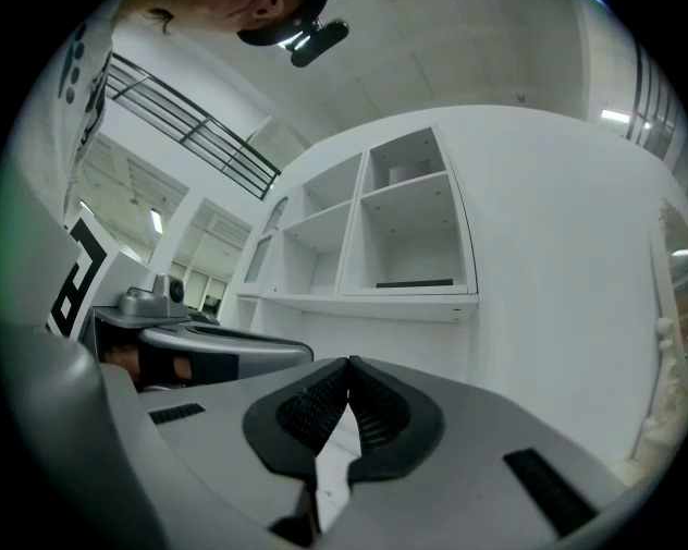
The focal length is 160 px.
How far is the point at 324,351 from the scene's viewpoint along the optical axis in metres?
0.637

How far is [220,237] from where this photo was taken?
9.160 feet

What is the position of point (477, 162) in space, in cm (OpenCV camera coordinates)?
(58.2, -49.5, 51.6)

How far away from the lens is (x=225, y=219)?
7.215 ft

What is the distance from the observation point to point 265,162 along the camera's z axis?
8.533 feet

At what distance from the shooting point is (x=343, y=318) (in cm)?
64.1

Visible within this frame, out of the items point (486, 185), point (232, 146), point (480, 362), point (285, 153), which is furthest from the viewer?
point (285, 153)

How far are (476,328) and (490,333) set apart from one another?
0.042 meters

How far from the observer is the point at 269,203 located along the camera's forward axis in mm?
2163

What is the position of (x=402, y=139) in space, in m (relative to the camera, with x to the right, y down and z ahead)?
(0.217, -0.513, 0.501)

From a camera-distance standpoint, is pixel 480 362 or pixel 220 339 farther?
pixel 480 362

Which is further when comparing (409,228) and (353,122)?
(353,122)

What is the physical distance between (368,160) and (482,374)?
0.793m

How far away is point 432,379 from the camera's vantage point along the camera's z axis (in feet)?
0.229

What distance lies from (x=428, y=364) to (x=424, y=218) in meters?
0.449

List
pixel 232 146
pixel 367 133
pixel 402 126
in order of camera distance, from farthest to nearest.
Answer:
pixel 232 146 → pixel 367 133 → pixel 402 126

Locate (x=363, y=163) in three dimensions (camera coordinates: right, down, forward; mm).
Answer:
(71, -426, 560)

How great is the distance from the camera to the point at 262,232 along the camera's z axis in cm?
87.8

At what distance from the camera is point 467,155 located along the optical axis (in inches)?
21.83

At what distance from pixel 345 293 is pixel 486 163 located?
80.8 centimetres

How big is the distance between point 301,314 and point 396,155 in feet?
2.726

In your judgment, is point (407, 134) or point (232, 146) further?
point (232, 146)

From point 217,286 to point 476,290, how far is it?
285.17 inches
